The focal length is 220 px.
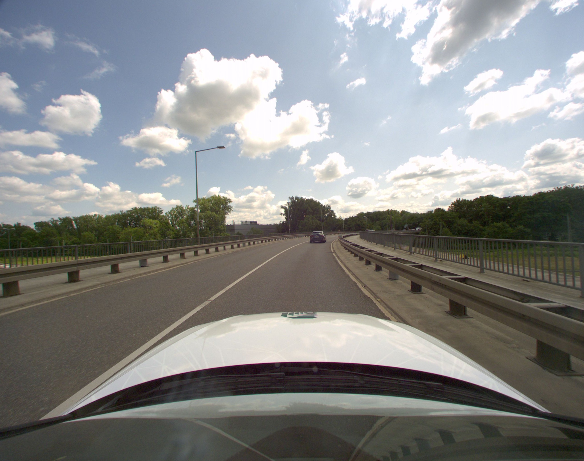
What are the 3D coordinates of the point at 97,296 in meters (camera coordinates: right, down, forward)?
(-4.80, 1.61, 5.28)

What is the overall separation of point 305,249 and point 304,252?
2.32 m

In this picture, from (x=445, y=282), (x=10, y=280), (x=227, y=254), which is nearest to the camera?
(x=445, y=282)

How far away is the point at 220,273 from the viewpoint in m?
7.90

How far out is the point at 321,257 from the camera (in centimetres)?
1231

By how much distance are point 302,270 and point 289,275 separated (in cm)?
102

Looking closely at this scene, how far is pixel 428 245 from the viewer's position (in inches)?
368

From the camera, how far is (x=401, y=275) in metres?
4.84

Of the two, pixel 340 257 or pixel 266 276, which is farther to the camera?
pixel 340 257

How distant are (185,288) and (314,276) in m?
3.90

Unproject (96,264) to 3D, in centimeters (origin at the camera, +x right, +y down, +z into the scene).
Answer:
(-617, 109, 675)

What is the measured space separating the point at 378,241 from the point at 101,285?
16.5 meters

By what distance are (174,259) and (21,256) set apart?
5077 millimetres

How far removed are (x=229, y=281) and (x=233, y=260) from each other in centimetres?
505

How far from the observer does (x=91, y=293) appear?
544 cm

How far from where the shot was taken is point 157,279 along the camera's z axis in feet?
23.2

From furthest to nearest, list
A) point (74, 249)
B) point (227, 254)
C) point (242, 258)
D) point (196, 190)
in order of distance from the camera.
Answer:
point (196, 190) → point (227, 254) → point (242, 258) → point (74, 249)

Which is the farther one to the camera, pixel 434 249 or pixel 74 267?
pixel 434 249

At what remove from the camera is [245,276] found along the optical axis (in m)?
7.32

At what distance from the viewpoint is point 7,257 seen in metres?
6.98

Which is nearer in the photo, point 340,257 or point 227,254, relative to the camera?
point 340,257

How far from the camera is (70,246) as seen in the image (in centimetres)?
878

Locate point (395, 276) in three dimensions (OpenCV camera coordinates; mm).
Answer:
(2767, 1302, 6109)
